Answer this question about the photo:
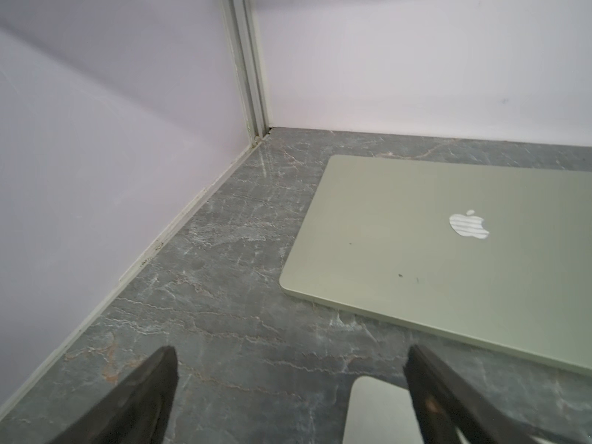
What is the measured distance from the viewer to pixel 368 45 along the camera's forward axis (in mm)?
368

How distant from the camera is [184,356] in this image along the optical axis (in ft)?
0.62

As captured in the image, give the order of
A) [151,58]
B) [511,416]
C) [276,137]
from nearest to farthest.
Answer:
[511,416]
[151,58]
[276,137]

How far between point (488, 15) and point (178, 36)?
0.40 m

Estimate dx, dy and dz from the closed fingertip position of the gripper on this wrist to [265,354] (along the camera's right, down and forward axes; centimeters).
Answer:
(-1.9, 4.2, 8.9)

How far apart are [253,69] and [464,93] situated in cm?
33.7

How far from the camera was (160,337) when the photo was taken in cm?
20.0

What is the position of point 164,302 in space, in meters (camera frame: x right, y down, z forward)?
(-0.122, 0.069, 0.224)

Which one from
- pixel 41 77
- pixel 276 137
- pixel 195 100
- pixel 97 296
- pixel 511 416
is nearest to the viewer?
pixel 511 416

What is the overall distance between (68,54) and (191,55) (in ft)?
0.53

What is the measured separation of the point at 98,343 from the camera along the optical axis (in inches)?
7.98

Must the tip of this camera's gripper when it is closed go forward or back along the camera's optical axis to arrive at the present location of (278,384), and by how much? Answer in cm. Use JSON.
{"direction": "forward", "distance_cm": 7.3}

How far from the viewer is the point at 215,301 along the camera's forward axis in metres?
0.22

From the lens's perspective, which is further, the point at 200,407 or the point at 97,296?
the point at 97,296

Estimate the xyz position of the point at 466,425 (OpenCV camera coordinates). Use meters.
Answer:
(0.044, 0.050, 0.067)

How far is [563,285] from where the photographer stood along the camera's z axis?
19.1 centimetres

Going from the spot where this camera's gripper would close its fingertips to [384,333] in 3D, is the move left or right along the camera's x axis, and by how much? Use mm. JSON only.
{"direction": "right", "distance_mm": 69}

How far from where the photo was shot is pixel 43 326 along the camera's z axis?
0.725ft

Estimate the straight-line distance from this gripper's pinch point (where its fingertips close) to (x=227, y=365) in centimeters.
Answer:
10.9

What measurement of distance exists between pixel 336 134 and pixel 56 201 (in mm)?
377

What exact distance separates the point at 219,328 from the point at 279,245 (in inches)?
3.60

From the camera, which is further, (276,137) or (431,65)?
(276,137)

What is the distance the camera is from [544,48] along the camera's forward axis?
0.32 meters

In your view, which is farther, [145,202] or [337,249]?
[145,202]

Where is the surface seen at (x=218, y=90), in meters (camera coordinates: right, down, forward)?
(-0.126, -0.202, 0.398)

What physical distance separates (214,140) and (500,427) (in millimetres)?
426

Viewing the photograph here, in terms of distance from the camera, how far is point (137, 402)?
0.07 metres
